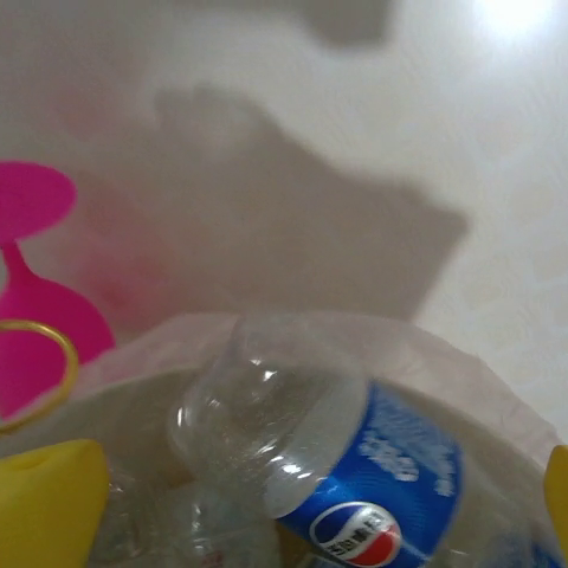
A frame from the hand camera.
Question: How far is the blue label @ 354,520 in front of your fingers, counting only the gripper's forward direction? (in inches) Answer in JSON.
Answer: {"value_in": 1.2}

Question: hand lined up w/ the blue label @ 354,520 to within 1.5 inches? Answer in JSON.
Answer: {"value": false}

